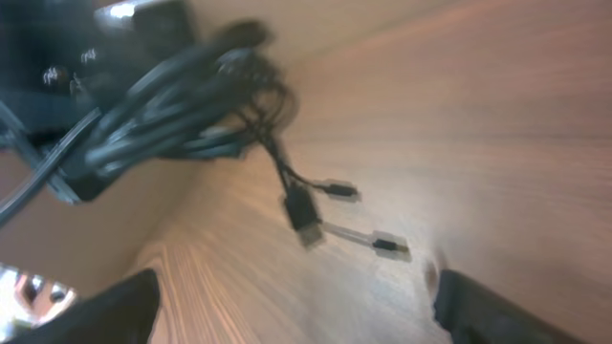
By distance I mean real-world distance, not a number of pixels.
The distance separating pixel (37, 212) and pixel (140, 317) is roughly 0.87 metres.
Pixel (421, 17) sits 0.48 metres from the camera.
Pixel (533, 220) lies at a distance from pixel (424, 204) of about 0.09 metres.
